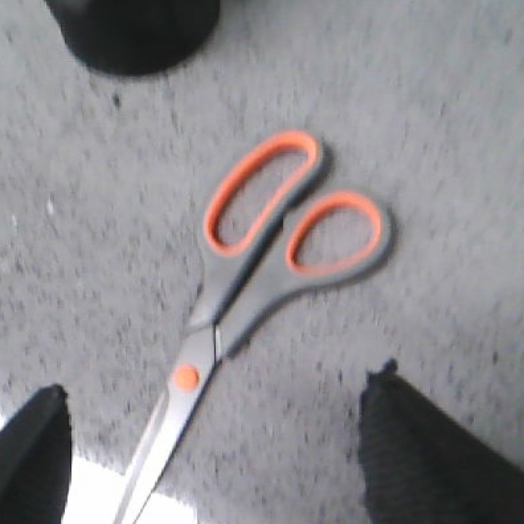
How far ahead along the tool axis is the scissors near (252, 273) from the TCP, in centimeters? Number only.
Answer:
15.2
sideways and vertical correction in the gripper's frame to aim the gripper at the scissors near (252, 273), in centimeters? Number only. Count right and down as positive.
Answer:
1.5, 3.2
